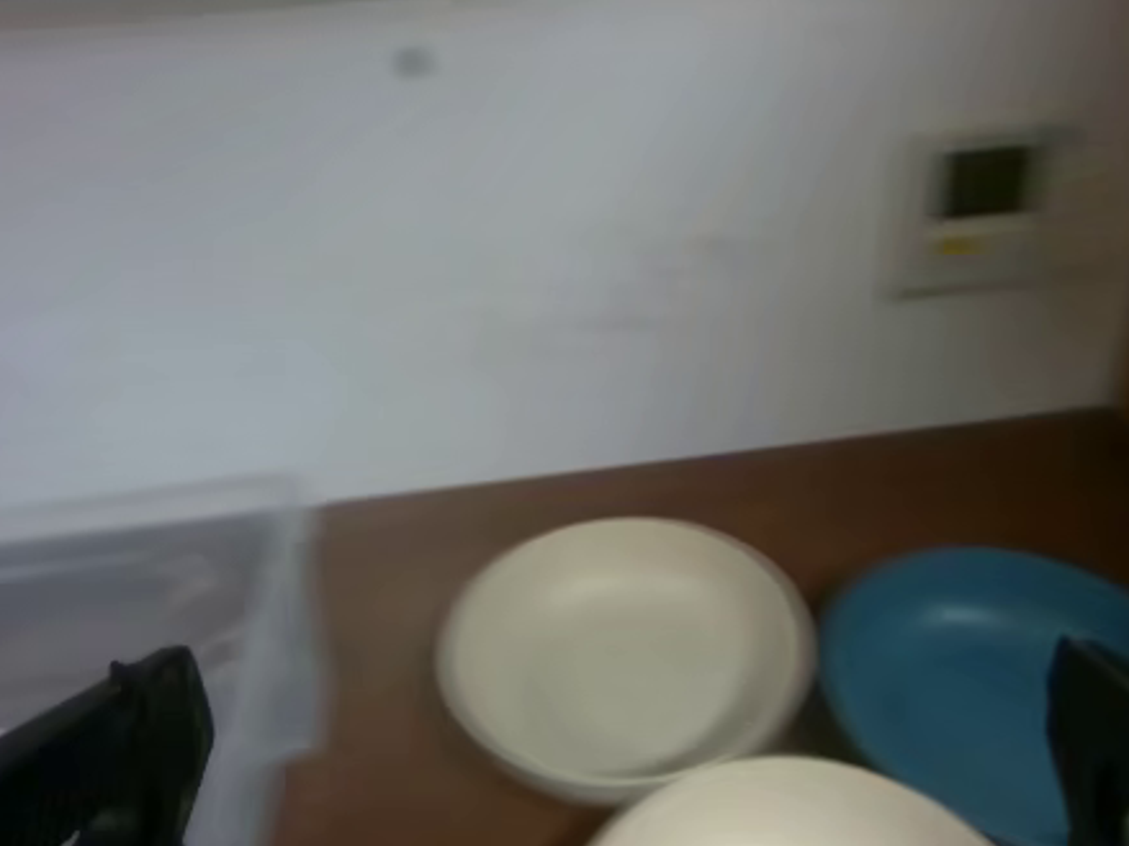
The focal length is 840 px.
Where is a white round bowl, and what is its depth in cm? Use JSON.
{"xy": [628, 636], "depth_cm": 53.5}
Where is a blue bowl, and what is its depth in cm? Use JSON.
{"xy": [942, 631], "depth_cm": 51.8}
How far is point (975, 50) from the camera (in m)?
0.587
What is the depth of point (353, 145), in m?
0.568
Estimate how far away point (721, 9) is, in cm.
55.4
